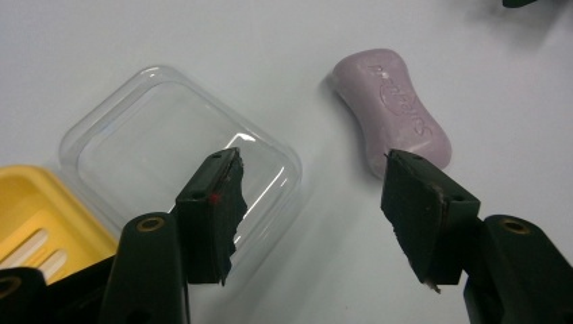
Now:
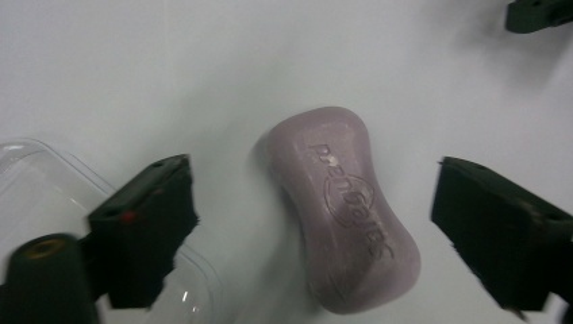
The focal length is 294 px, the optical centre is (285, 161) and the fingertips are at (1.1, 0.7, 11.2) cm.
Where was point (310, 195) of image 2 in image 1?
[369, 96]
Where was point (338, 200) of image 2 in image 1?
[390, 98]
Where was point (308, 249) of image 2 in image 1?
[366, 137]
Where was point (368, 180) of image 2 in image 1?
[410, 89]
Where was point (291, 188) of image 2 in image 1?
[354, 97]
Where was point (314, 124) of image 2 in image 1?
[370, 54]
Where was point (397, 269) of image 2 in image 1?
[436, 142]
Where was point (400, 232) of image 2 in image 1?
[435, 123]
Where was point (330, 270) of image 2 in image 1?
[387, 141]
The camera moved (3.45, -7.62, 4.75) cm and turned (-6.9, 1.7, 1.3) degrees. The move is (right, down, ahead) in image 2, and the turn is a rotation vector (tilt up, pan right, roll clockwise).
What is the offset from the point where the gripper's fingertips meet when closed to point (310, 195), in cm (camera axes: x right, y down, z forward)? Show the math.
Match in image 1: (369, 96)
Lens distortion: small
With the camera's turn undone = (369, 96) rotated by (6.9, -1.7, -1.3) degrees = (360, 56)
Shift in y = 56 - 195 = -139 px
Pixels from centre = 56 - 161 = -105 px
Depth = (focal length × move down - pixels from centre × move ahead) / shift = (294 × (-7.62) - (-105) × 4.75) / (-139) = (-2240.28 - (-498.75)) / (-139) = -1741.53 / (-139) = 12.5 cm
Right of the camera = (x - centre x) × depth / focal length = (310 - 285) × 12.5 / 294 = 1.1 cm
Down from the camera = (y - centre y) × depth / focal length = (195 - 161) × 12.5 / 294 = 1.4 cm
From the fingertips = (right, down, depth) - fingertips = (1.1, 1.4, 12.5) - (1.1, 0.7, 11.2) = (0.0, 0.7, 1.3) cm
Would closing now pinch that exact spot? maybe
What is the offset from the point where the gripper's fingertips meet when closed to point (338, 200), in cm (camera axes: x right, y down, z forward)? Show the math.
Match in image 1: (390, 98)
Lens distortion: small
With the camera's turn undone = (390, 98) rotated by (6.9, -1.7, -1.3) degrees = (382, 58)
Shift in y = 58 - 200 = -142 px
Pixels from centre = 58 - 161 = -103 px
Depth = (focal length × move down - pixels from centre × move ahead) / shift = (294 × (-7.62) - (-103) × 4.75) / (-142) = (-2240.28 - (-489.25)) / (-142) = -1751.03 / (-142) = 12.3 cm
Right of the camera = (x - centre x) × depth / focal length = (338 - 285) × 12.3 / 294 = 2.2 cm
Down from the camera = (y - centre y) × depth / focal length = (200 - 161) × 12.3 / 294 = 1.6 cm
From the fingertips = (right, down, depth) - fingertips = (2.2, 1.6, 12.3) - (1.1, 0.7, 11.2) = (1.1, 0.9, 1.1) cm
Would closing now pinch that exact spot? maybe
